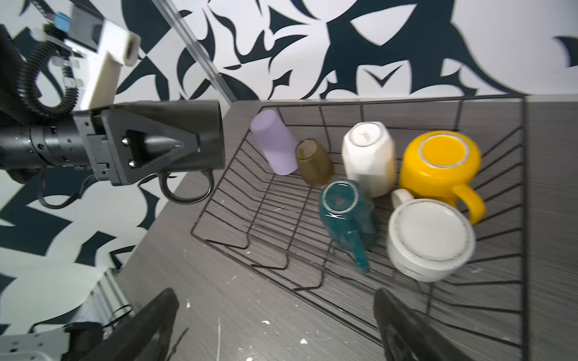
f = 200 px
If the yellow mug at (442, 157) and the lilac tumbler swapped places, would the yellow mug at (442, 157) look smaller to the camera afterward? Yes
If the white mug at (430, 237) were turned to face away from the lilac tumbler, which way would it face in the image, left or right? Right
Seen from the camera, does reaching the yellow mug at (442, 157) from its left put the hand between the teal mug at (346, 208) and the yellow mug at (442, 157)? Yes
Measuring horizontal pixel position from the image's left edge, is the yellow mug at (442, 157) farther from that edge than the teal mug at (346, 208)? Yes
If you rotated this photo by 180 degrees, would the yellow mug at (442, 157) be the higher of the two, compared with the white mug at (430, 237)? No
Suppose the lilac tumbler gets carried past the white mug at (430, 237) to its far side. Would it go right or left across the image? Right
